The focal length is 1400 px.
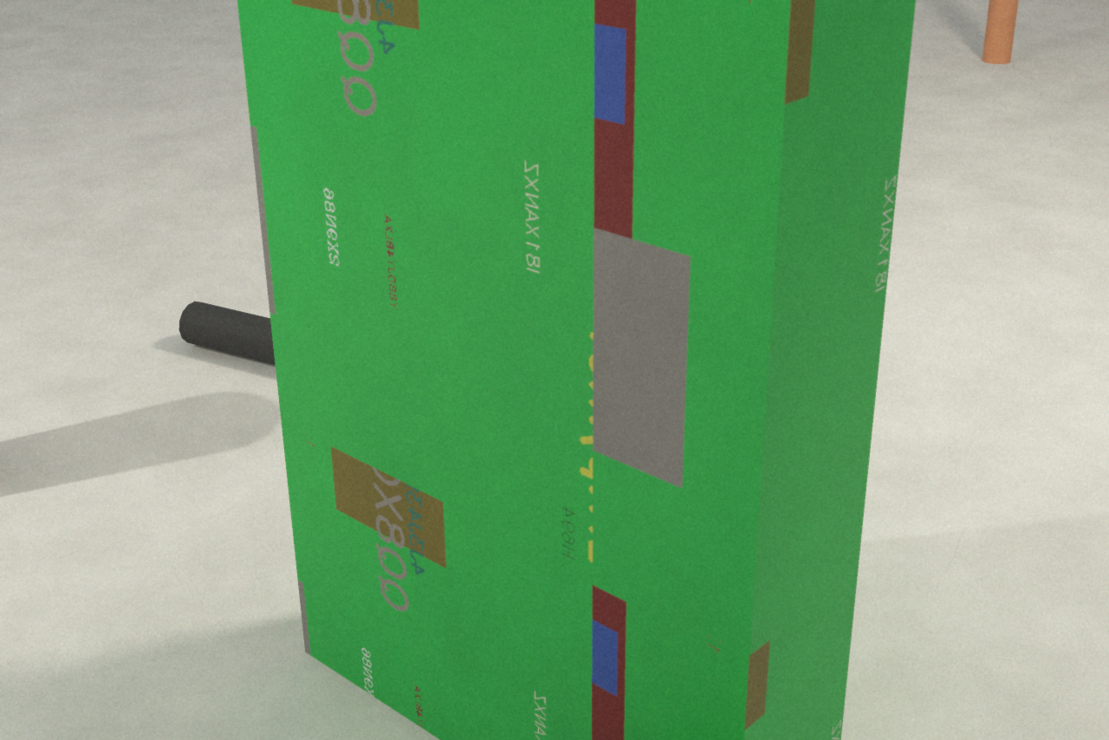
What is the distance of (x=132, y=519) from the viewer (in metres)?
0.643

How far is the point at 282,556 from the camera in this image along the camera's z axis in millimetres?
614

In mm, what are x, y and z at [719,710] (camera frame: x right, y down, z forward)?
(47, 96, 397)

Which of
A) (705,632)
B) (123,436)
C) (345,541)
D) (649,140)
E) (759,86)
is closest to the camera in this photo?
(759,86)

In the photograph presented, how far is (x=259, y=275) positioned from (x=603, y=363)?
0.572 metres

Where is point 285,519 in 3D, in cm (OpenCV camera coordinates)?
(-12.3, 6.8, 64.2)

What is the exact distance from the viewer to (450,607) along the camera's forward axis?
0.472m

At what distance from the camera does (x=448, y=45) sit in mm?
383

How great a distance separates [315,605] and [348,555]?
40 millimetres

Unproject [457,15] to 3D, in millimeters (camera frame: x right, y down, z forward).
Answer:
(-26, -95, 377)

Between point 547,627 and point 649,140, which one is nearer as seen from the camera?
point 649,140

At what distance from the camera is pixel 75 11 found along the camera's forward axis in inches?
66.76

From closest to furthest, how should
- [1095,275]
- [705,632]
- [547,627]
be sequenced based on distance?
[705,632] → [547,627] → [1095,275]

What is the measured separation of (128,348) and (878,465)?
1.404 feet

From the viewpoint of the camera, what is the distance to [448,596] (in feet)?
1.543

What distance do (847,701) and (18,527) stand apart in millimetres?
374

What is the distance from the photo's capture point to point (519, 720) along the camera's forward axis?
0.466m

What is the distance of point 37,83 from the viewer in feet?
4.521

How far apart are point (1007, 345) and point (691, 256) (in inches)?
20.11

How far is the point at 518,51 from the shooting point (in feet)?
1.201

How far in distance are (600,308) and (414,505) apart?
0.124 m

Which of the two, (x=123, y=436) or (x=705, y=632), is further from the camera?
(x=123, y=436)
